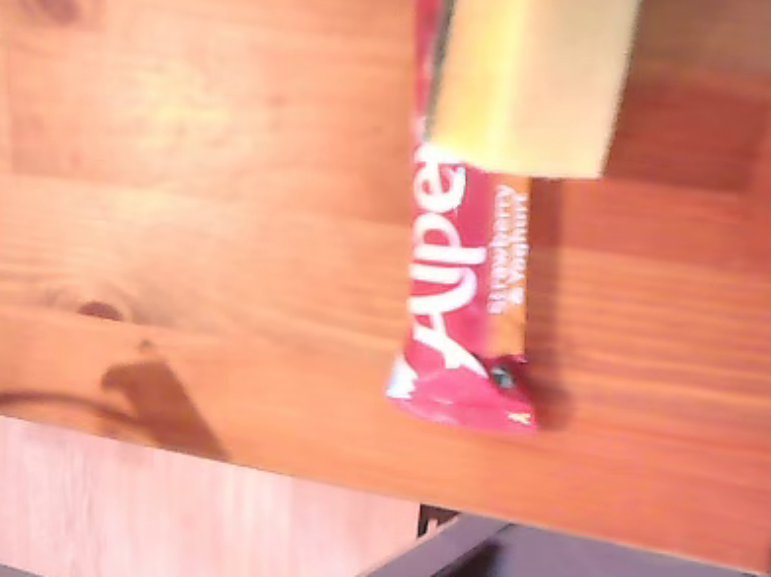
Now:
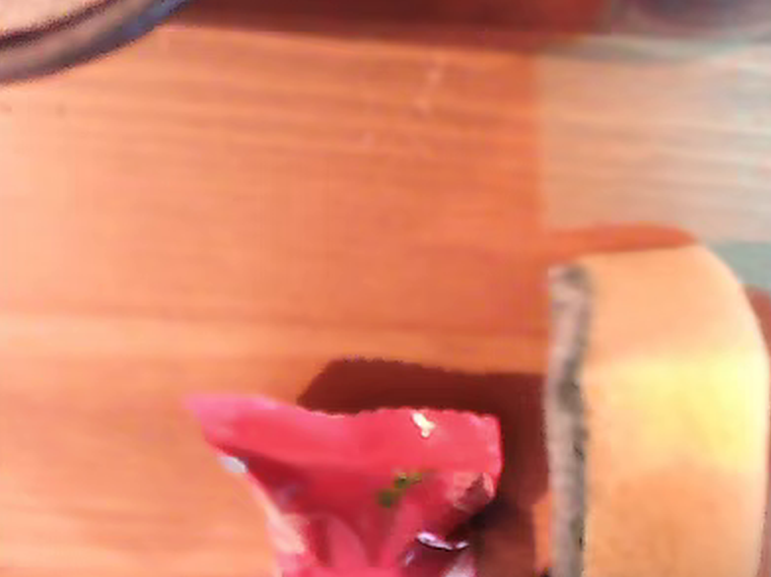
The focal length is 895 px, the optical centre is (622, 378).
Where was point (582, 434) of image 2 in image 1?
out of view
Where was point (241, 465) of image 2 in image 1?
out of view
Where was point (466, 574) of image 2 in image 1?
hidden
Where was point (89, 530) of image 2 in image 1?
[320, 28]
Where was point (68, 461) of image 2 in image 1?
out of view
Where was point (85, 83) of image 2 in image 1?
out of view
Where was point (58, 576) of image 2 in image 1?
[299, 60]
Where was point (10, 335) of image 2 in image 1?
out of view
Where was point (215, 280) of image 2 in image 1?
out of view
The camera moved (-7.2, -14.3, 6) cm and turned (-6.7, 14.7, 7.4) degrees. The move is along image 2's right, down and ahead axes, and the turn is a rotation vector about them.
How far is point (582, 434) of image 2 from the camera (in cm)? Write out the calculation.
In image 1: out of view, so can't triangulate
Depth by eye ≈ 10.0 cm
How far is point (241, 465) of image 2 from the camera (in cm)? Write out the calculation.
In image 1: out of view, so can't triangulate
Depth by eye ≈ 14.1 cm
